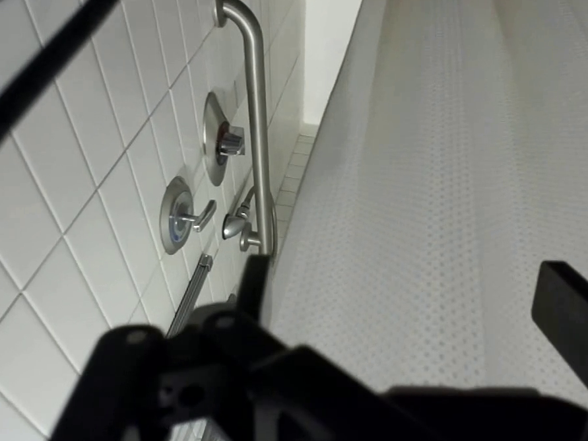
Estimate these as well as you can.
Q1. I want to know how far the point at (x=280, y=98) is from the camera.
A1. approx. 157.2 centimetres

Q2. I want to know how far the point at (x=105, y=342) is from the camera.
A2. approx. 10.5 centimetres

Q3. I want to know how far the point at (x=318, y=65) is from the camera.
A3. approx. 187.6 centimetres

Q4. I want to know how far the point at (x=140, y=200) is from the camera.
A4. approx. 69.8 centimetres

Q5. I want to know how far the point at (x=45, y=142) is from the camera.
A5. approx. 48.4 centimetres

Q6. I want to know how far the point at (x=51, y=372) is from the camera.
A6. approx. 55.5 centimetres

